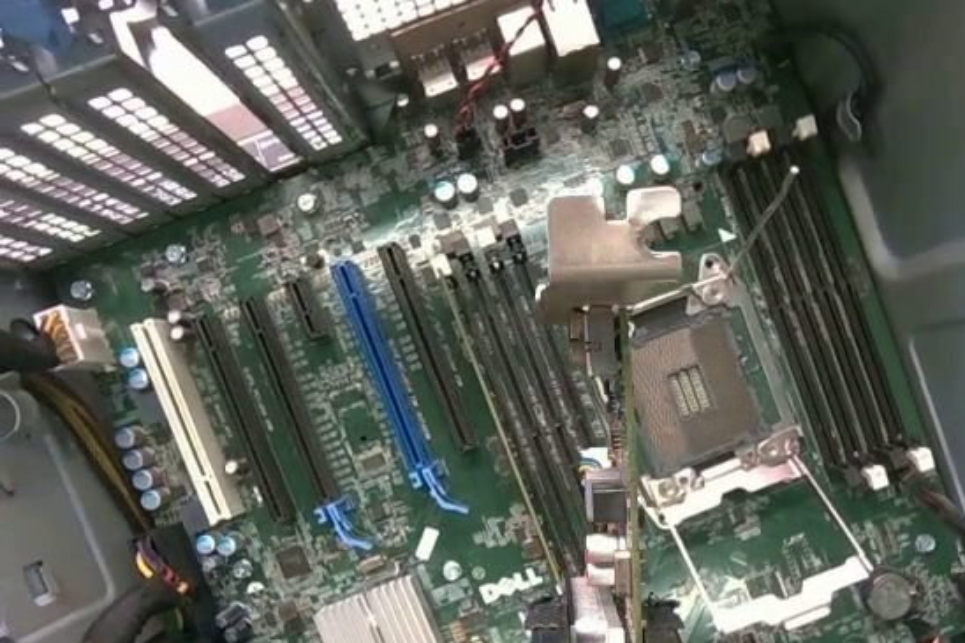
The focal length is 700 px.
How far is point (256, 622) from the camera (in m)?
0.29
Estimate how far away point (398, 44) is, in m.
0.26
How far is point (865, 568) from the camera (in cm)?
25.1
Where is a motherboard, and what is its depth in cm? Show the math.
Position in the image: (349, 399)
Edges: (198, 554), (875, 293)
Size in the image = √((875 - 198)² + (554 - 293)²) = 726 px
Physical size ≈ 30.4 cm
Depth = focal length × physical size / size in the image = 700 × 30.4 / 726 = 29.3 cm
